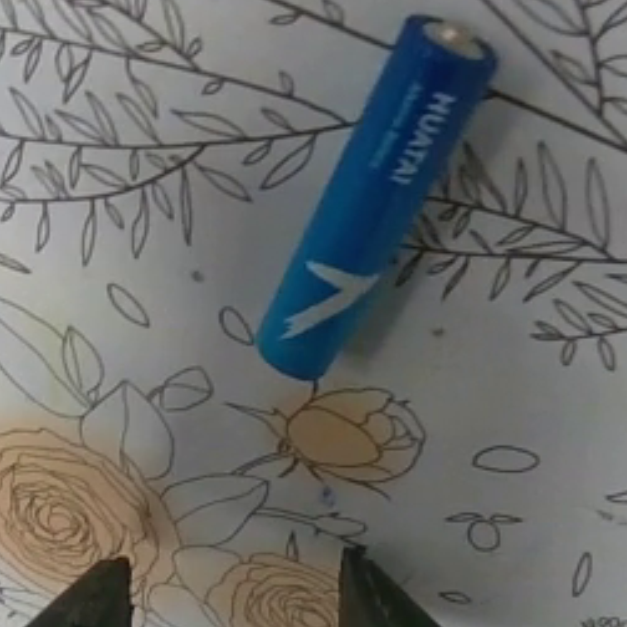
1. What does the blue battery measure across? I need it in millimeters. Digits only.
10
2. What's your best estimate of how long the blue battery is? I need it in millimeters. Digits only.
43
